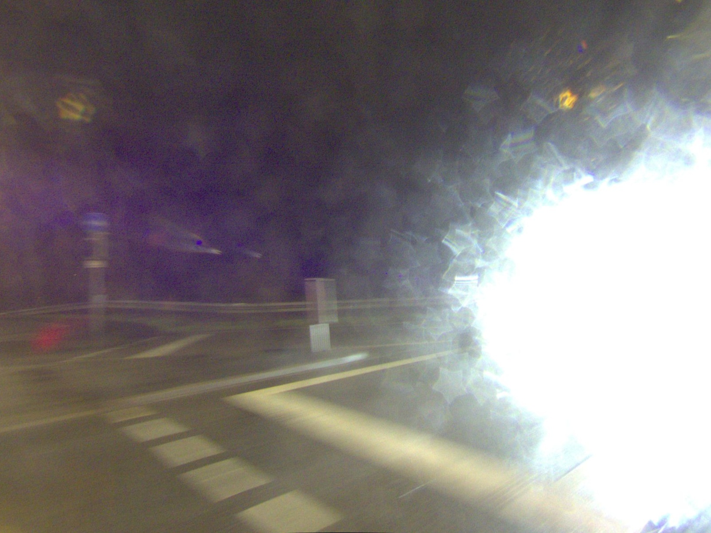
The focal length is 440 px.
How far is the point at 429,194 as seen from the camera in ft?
123

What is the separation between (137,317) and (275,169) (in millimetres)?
8246

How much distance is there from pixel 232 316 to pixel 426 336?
8211 millimetres

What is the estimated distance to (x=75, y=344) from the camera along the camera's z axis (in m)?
11.0

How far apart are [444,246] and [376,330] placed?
94.3ft

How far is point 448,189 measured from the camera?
37.4 m

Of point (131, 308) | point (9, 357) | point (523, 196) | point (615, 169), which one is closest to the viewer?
point (9, 357)

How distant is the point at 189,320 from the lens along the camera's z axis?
1490 centimetres

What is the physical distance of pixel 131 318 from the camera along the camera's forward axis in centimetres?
1665

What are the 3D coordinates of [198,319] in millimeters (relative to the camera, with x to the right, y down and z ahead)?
(-5362, 1728, 14923)

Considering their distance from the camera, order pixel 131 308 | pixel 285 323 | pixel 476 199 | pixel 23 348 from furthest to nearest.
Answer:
pixel 476 199 → pixel 131 308 → pixel 285 323 → pixel 23 348

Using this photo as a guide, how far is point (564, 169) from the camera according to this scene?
31769 mm

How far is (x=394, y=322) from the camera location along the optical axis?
1451 cm

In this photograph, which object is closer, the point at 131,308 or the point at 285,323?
the point at 285,323

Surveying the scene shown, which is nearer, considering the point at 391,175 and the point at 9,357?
the point at 9,357

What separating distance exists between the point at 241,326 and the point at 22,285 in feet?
87.7

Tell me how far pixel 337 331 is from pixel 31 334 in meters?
10.3

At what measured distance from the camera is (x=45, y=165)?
20.5 meters

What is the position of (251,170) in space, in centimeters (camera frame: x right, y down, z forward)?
(-589, -525, 2476)

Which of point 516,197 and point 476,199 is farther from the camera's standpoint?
point 476,199

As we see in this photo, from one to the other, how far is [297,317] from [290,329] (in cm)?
662

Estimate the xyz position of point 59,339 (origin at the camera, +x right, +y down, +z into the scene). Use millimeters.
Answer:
(-8880, 2114, 13007)

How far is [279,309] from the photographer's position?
14.2m
